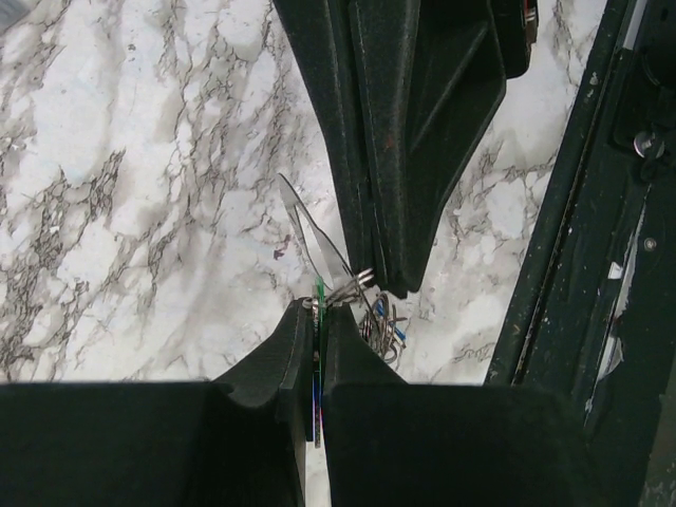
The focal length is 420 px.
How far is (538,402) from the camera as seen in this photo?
3.3cm

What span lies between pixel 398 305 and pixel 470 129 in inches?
9.83

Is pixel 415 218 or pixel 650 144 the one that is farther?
pixel 650 144

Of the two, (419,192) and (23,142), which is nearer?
(419,192)

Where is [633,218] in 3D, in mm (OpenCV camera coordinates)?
(278, -39, 390)

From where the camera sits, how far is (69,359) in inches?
13.48

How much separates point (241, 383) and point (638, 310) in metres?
0.416

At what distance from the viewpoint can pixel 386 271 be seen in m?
0.111

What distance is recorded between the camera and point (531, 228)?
1.259 ft

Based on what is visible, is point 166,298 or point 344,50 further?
point 166,298

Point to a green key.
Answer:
(318, 350)

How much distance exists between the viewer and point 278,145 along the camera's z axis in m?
0.382

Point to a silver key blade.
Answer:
(307, 231)

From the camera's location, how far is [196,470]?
0.121ft

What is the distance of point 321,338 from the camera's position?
130mm

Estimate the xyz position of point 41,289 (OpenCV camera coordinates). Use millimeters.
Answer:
(-256, 27, 350)

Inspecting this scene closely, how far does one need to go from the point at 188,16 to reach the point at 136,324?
0.973ft

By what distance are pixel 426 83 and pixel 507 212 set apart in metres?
0.299

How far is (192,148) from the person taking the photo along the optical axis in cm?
37.7
